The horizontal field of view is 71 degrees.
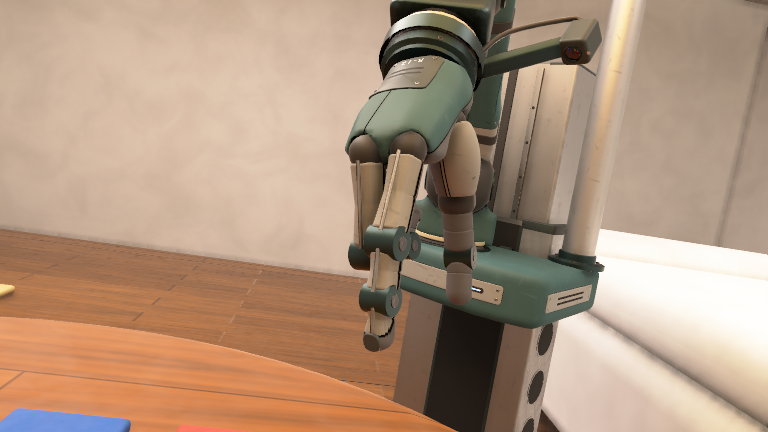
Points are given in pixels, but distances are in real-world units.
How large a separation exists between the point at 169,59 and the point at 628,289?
3.73 m

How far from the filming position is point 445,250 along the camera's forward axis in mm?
324

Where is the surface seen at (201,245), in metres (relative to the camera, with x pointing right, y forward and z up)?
(-1.425, 4.216, -0.230)

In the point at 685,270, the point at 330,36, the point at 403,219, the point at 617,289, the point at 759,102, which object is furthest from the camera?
the point at 759,102

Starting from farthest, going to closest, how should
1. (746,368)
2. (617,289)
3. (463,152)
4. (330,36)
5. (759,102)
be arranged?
(759,102) → (330,36) → (617,289) → (746,368) → (463,152)

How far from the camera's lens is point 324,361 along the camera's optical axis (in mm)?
2526

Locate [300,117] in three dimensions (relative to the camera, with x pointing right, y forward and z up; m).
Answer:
(-0.645, 4.168, 0.761)

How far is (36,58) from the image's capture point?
12.932 ft

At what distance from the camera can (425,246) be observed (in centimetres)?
82.9

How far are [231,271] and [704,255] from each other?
9.931ft

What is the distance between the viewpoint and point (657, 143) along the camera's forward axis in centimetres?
446.2

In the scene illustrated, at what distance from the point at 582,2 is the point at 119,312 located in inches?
155.11

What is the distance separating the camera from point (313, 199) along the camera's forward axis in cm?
425.4

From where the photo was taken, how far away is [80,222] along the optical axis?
4110 millimetres

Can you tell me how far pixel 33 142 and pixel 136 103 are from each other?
2.647ft

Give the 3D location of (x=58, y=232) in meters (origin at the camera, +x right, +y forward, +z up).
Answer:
(-2.475, 4.104, -0.125)

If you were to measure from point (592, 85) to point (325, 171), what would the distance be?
11.138ft

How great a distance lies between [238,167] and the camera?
4170 mm

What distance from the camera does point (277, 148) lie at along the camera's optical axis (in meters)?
4.18

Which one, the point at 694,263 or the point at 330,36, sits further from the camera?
the point at 330,36

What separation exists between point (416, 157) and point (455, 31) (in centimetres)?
10.7

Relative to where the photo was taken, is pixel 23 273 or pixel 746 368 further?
pixel 23 273

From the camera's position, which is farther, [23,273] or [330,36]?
[330,36]
